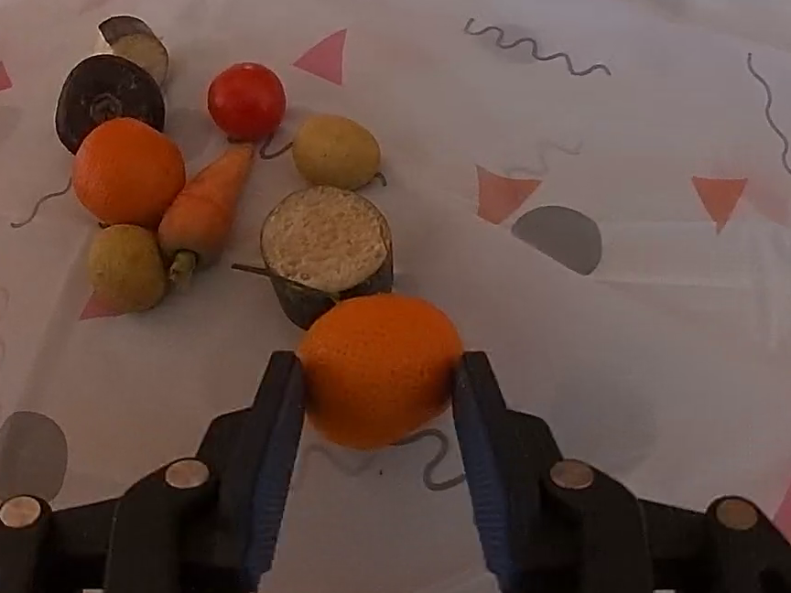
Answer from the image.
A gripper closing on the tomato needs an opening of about 29 millimetres.
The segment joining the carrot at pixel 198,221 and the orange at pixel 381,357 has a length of 77 millimetres.
